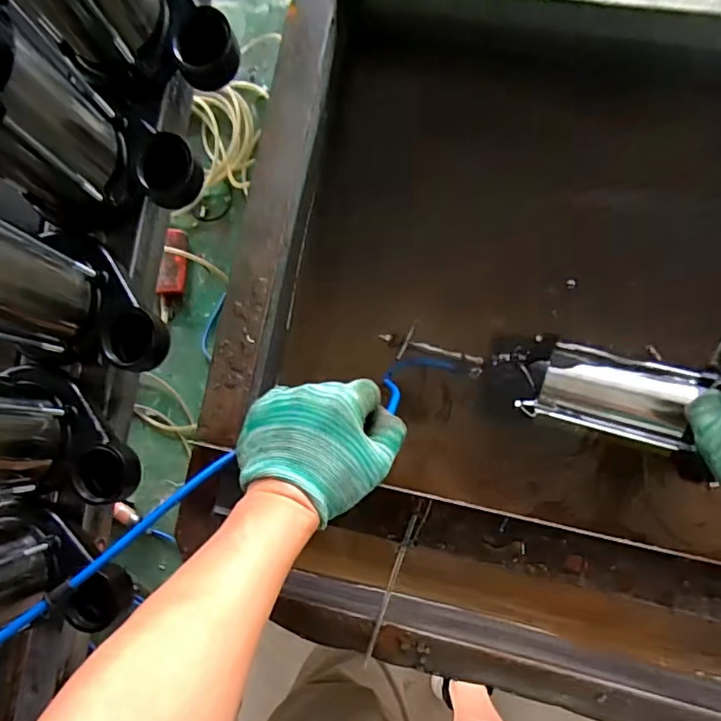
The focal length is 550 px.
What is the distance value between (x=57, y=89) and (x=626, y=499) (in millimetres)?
616

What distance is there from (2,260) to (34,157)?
9.9 cm

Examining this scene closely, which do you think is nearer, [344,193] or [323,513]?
[323,513]

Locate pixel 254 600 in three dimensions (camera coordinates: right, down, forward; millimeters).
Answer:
(-64, 146, 314)

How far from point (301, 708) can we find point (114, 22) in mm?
681

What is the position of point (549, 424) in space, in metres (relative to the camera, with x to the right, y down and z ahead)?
(0.189, 0.070, 0.579)

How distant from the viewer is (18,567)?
1.426 ft

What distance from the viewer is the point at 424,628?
0.470 m

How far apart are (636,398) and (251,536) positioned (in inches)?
15.91

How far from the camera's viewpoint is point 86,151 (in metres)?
0.470

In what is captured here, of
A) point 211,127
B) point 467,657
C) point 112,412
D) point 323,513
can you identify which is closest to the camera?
point 323,513

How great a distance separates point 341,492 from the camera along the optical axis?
399mm

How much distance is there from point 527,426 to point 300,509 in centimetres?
30.0

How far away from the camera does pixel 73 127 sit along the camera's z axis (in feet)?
1.495

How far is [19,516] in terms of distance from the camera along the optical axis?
0.477 meters

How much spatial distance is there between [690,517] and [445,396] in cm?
25.8

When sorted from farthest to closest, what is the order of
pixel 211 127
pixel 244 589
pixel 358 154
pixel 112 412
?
pixel 211 127 → pixel 358 154 → pixel 112 412 → pixel 244 589

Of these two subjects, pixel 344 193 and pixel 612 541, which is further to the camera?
pixel 344 193

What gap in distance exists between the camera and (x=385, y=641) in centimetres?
45.3

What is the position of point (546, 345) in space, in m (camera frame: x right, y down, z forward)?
(0.186, -0.010, 0.592)

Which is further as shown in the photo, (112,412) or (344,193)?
(344,193)

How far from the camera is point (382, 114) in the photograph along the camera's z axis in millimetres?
626

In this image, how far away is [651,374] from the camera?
1.875ft
